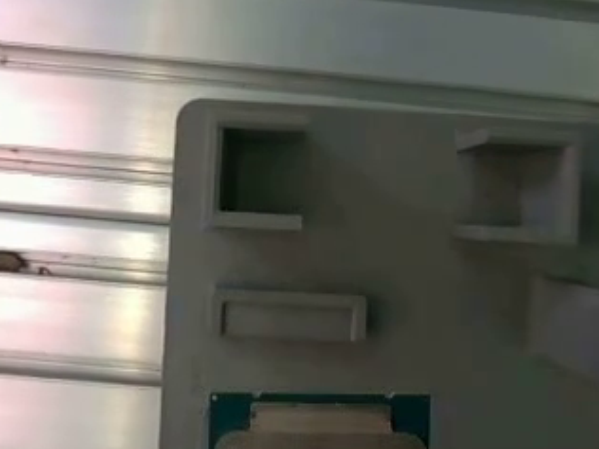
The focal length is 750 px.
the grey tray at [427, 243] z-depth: 290 mm.
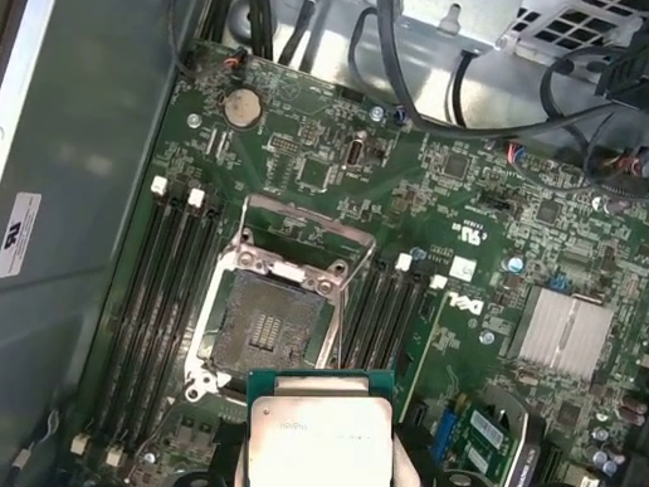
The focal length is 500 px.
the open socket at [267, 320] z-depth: 278 mm.
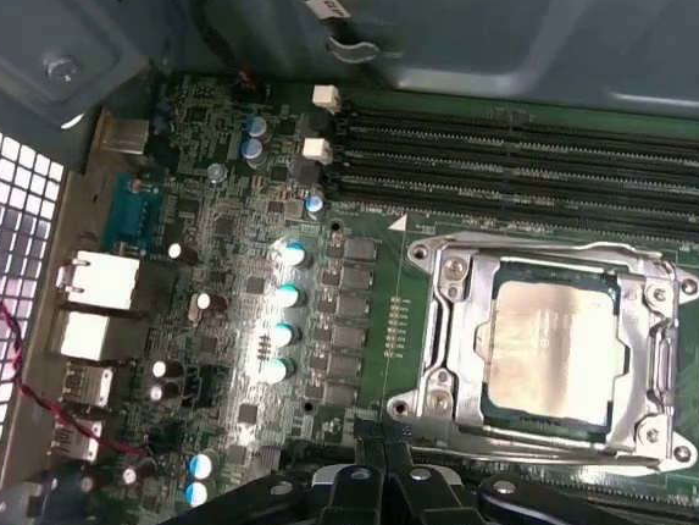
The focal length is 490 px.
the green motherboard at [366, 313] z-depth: 175 mm.
